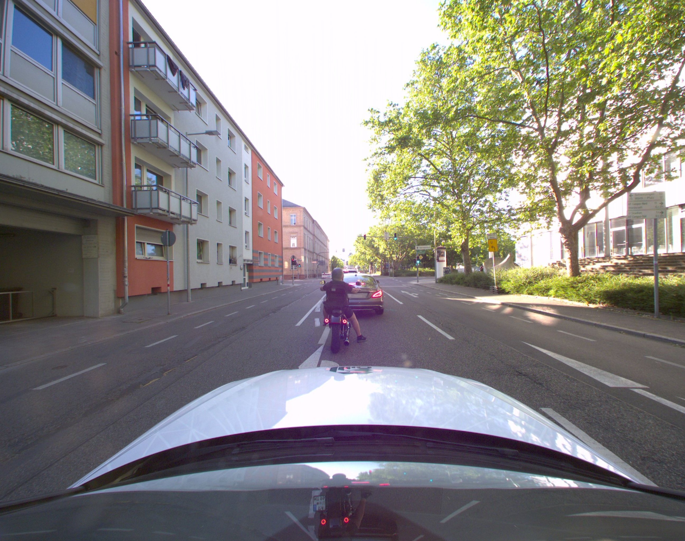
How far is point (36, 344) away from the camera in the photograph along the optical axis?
19.4ft

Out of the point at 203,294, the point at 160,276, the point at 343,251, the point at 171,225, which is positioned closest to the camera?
the point at 160,276

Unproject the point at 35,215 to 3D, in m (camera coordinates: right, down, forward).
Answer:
(-9.16, -1.56, 7.54)

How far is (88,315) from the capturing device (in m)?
8.87

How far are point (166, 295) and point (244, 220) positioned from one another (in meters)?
10.1

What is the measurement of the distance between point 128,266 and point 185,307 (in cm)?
264

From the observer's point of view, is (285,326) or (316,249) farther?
(316,249)

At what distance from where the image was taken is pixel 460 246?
2120cm

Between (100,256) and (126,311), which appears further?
(126,311)

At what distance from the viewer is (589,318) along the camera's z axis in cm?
753

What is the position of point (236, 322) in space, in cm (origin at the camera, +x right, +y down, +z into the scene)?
(-352, 169, 819)

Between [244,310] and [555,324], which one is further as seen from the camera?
[244,310]

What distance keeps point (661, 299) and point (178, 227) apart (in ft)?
60.3

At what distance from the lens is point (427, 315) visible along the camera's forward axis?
8.58m

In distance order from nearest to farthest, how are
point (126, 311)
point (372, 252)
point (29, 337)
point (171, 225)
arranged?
point (29, 337) → point (126, 311) → point (171, 225) → point (372, 252)

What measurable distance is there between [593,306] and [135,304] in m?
17.4

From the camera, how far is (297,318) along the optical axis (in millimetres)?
8502

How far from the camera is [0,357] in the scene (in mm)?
5048

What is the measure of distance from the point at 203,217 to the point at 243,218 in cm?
584

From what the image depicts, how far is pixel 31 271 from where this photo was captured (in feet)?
29.9

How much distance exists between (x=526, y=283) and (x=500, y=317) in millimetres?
6387

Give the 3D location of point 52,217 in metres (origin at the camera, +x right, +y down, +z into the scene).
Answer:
(-9.20, -1.60, 7.99)

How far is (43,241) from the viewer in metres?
9.09
